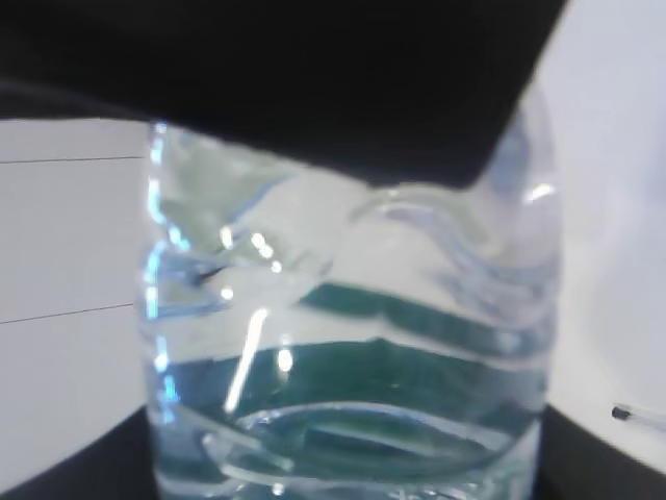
**Question:** Of the two, the surface at (566, 206) and the surface at (126, 429), which is closest to the camera?
**Answer:** The surface at (126, 429)

**Question:** How far is the surface at (581, 314) from where the picture was taken?
**Answer:** 352 millimeters

**Question:** what depth is the surface at (594, 219) at
**Answer:** 333 millimeters

